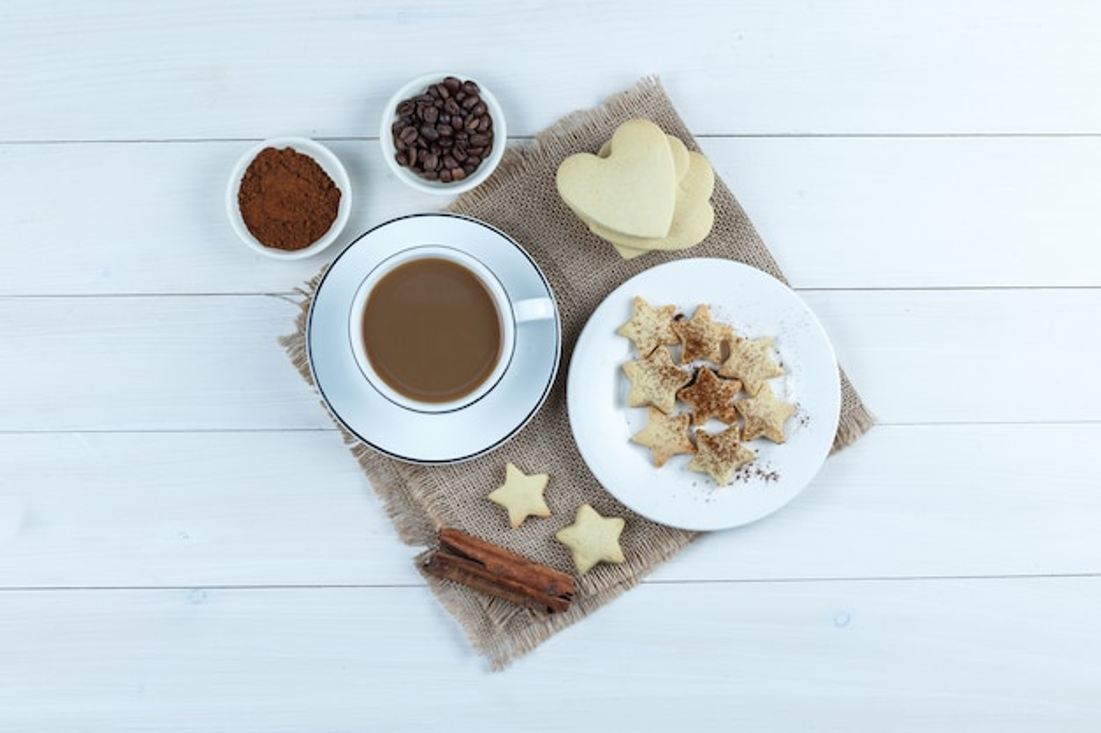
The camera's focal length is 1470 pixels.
> Tell me the distance from the camera to the cinnamon stick at pixel (498, 572).
A. 254.4 centimeters B. 432.3 centimeters C. 149.7 centimeters D. 88.1 centimeters
D. 88.1 centimeters
> Camera-to-white saucer at pixel (746, 319) range?
A. 87.6 centimeters B. 189.0 centimeters C. 40.6 centimeters
A. 87.6 centimeters
> Less than 180 centimeters between the lens and the white ceramic cup at pixel (498, 299)?
A. Yes B. No
A. Yes
> Find the distance between the burlap sack cloth at pixel (547, 431) and the camera.
A. 89.5 centimeters B. 46.6 centimeters
A. 89.5 centimeters
> Camera distance of the point at (113, 157)?
A. 90.4 centimeters B. 134.3 centimeters
A. 90.4 centimeters
> Range to the point at (878, 127)?
A. 91.7 centimeters B. 44.5 centimeters C. 63.9 centimeters
A. 91.7 centimeters
> depth of the cup of coffee at pixel (437, 327)
A. 85.4 centimeters B. 146.5 centimeters
A. 85.4 centimeters
> Range to the white bowl at pixel (412, 174)?
A. 139.3 centimeters B. 88.3 centimeters C. 55.9 centimeters D. 35.4 centimeters
B. 88.3 centimeters
